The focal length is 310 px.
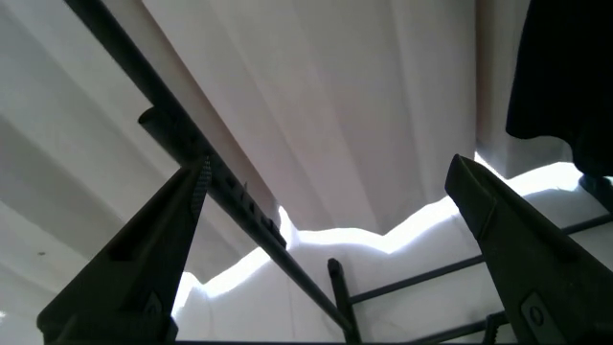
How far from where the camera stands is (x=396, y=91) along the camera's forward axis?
64.3cm

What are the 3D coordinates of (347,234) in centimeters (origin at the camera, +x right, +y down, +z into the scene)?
(13.4, 18.2, 94.4)

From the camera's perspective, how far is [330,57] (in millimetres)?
563

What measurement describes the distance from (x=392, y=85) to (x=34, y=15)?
2.020ft

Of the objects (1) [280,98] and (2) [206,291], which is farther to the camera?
(2) [206,291]

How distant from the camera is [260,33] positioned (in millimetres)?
523

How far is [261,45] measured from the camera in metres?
0.539

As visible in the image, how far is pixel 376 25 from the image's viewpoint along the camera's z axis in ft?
1.784

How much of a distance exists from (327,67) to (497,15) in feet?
1.153

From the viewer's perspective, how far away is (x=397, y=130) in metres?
0.712

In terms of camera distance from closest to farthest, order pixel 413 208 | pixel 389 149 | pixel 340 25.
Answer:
pixel 340 25, pixel 389 149, pixel 413 208

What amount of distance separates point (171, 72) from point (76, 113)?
0.203 metres

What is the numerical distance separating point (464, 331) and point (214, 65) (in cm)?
78.5

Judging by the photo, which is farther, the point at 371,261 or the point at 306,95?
the point at 371,261

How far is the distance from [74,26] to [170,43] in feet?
0.469

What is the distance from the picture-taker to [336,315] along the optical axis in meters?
0.664

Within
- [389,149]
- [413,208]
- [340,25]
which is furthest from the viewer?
[413,208]

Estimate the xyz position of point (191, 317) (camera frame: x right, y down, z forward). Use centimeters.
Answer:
(-34.3, 43.8, 94.3)

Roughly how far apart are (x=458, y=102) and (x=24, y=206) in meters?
1.022

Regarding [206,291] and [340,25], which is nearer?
[340,25]

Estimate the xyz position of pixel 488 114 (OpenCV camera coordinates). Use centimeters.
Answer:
(45.5, -14.7, 75.2)

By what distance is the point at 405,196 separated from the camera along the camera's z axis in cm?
86.5

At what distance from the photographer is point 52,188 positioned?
2.288ft
